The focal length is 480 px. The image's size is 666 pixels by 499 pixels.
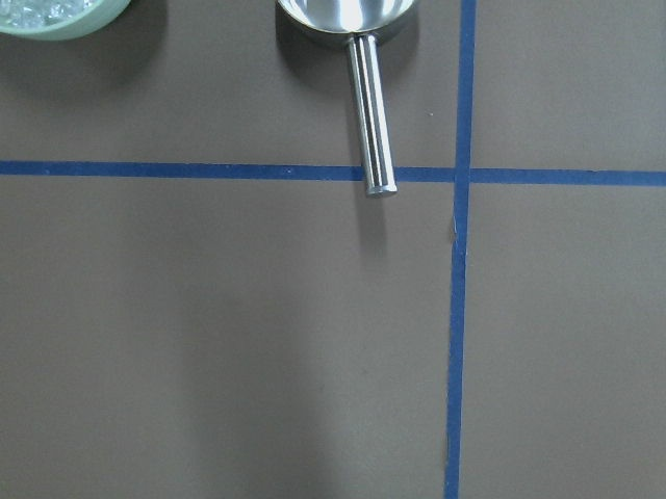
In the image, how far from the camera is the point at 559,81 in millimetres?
323

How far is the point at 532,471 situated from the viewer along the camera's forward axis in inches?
13.15

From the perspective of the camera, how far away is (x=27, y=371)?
0.341 metres

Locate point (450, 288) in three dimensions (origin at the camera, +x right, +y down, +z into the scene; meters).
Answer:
(0.079, 0.028, 0.330)

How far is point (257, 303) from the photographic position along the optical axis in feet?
1.099

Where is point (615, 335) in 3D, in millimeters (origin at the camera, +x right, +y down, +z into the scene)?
(192, 60, 328)

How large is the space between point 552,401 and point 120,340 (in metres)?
0.304

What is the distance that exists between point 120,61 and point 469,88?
0.785 feet

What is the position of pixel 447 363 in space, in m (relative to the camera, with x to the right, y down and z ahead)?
(0.078, 0.080, 0.332)

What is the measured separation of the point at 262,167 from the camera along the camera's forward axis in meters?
0.331

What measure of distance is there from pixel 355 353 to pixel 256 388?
0.241 feet

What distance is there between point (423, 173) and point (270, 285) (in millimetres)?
130

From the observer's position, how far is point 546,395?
331 mm

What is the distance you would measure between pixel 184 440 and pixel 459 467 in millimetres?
194

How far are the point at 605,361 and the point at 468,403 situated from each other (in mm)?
97

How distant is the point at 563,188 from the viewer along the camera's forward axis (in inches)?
12.82

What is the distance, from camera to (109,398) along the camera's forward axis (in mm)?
341

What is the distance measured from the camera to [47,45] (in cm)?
33.1
